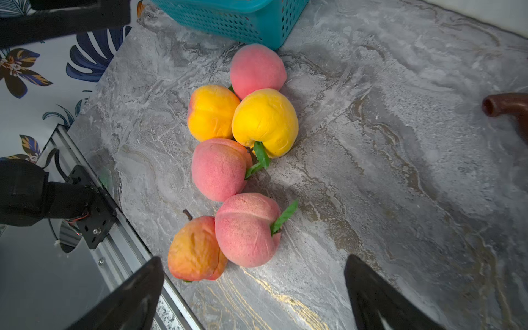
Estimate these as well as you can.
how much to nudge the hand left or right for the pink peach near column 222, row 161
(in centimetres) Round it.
Left by 4 cm
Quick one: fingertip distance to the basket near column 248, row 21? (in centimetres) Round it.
28 cm
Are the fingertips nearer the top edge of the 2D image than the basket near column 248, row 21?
No
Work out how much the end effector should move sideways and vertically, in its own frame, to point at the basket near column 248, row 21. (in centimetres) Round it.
Left by 1 cm, up by 14 cm
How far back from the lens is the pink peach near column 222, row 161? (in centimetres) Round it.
21 cm
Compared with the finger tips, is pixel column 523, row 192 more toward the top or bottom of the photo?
Top
